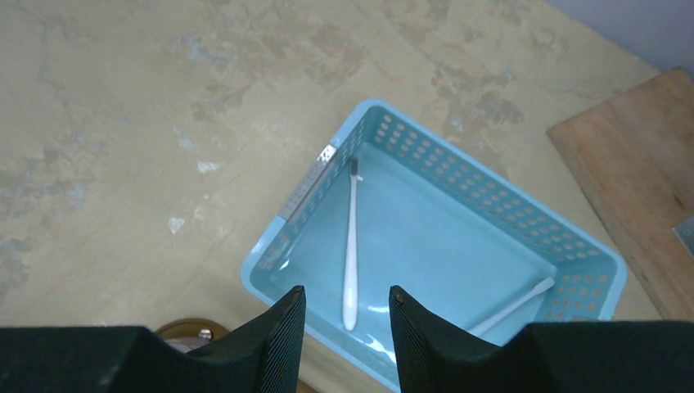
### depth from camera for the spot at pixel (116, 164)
38.4 cm.

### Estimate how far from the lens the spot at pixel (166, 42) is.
42.2 cm.

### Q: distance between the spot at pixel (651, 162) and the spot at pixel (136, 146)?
61.2 cm.

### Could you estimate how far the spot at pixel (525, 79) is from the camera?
46.0 cm.

